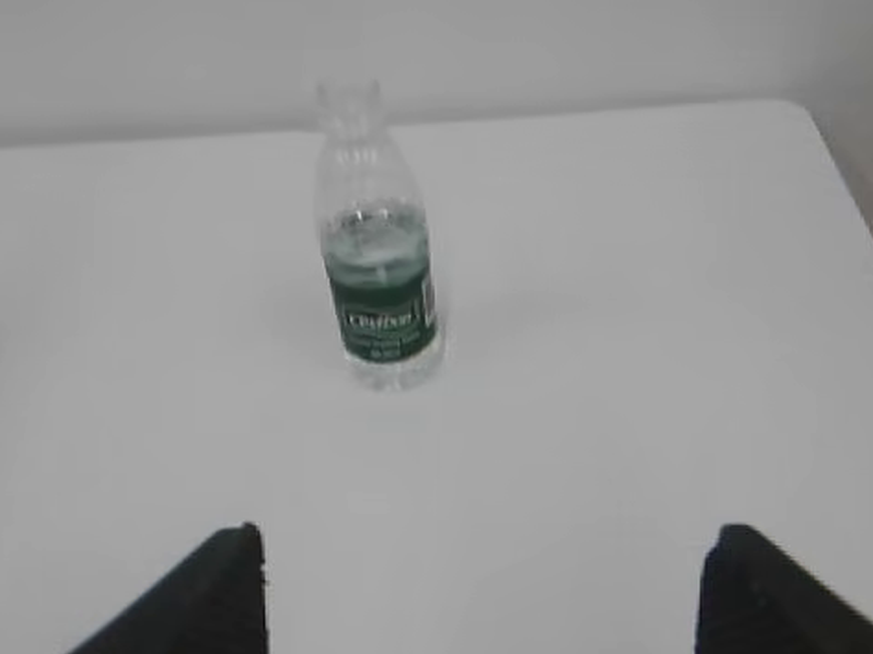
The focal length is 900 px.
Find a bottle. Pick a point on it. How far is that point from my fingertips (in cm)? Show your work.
Where the fingertips would meet: at (476, 559), depth ≈ 12.1 cm
Bottle: at (380, 238), depth ≈ 45.3 cm
Forward = object depth - fingertip depth = 45.3 - 12.1 = 33.2 cm
Right of the fingertips ≈ -5.1 cm
Down from the fingertips ≈ -9.2 cm
Total distance = √(forward² + right² + down²) = √(33.2² + (-5.1)² + (-9.2)²) = 34.8 cm
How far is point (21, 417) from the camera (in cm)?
51.4
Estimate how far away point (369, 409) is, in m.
0.507
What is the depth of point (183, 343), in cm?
55.3
